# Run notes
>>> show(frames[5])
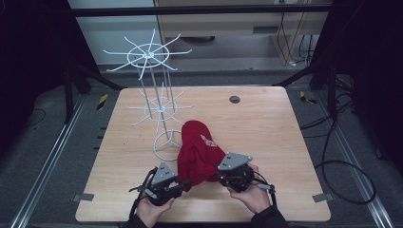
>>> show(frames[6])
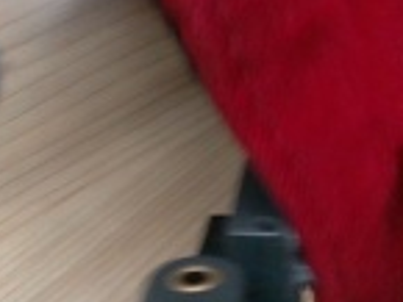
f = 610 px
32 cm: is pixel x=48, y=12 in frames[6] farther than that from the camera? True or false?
false
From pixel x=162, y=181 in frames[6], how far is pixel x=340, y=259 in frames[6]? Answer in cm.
around 10.7 cm
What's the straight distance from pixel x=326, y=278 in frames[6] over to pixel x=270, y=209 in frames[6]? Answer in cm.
around 1.4 cm
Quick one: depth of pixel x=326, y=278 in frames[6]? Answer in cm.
around 8.7 cm
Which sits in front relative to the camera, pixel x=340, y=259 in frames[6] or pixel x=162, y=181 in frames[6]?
pixel x=340, y=259 in frames[6]
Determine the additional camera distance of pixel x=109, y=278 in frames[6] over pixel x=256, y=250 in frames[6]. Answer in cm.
around 9.4 cm
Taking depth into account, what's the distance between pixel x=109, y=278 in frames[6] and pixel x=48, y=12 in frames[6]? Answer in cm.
around 11.2 cm
